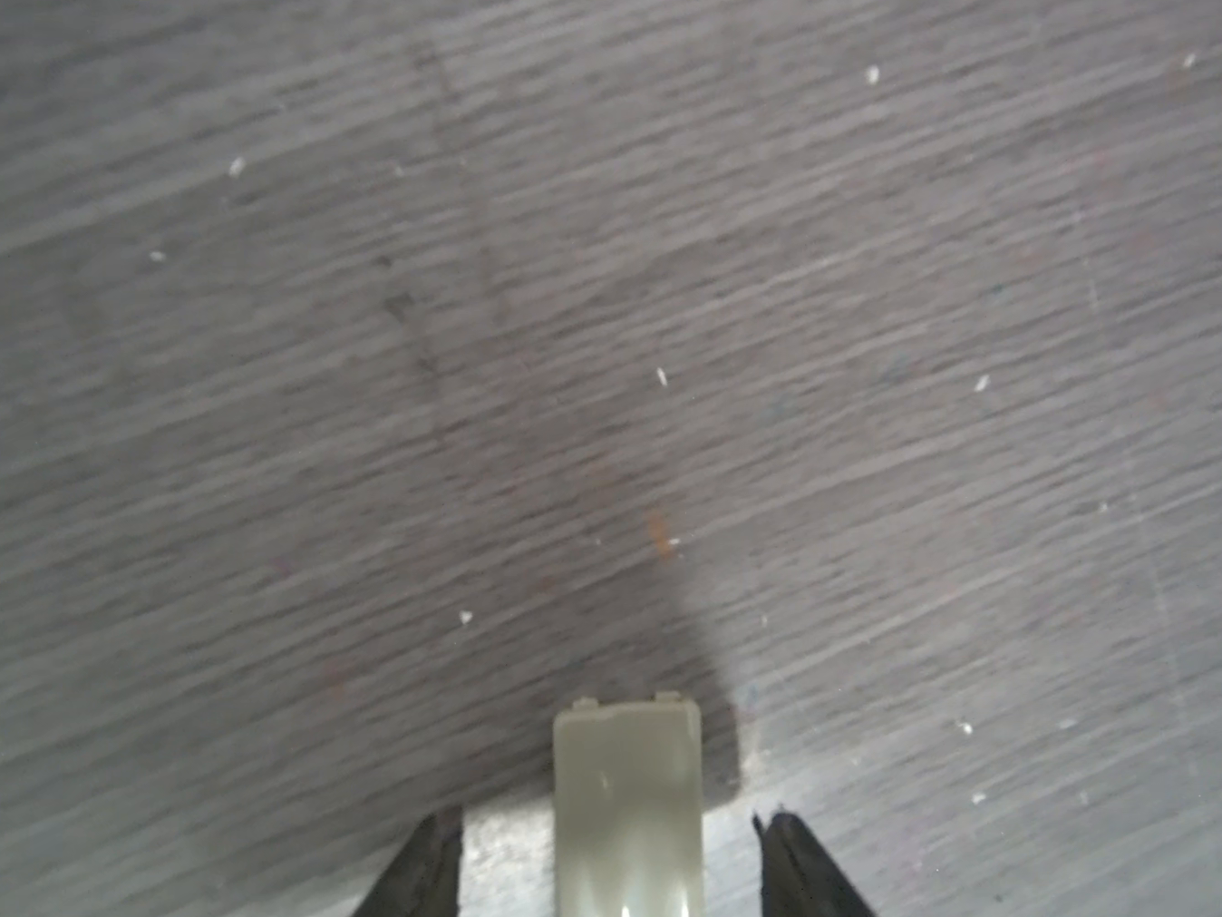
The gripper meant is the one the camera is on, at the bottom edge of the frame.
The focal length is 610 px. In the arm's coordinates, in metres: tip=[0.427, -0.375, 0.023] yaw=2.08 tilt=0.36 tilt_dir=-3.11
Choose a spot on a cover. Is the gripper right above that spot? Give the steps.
Cover: at (626, 882)
Spot straight below the gripper: (600, 858)
Gap right in the image ≈ 0.003 m
Gap up in the image ≈ -0.002 m
Image right, in the arm's axes = (cos(yaw), sin(yaw)) = (cos(2.08), sin(2.08)) = (-0.487, 0.873)
Image up, in the arm's axes = (-sin(yaw), cos(yaw)) = (-0.873, -0.487)
Move = gap right * image right + gap up * image up = 0.003 * (-0.487, 0.873) + (-0.002) * (-0.873, -0.487) = (0.000, 0.004) m
Target = tip + move = (0.427, -0.375) + (0.000, 0.004) = (0.427, -0.371) m
Distance to move = sqrt(0.000^2 + 0.004^2) = 0.004 m
Lined up (within 0.02 m)? 0.004 < 0.02, so yes
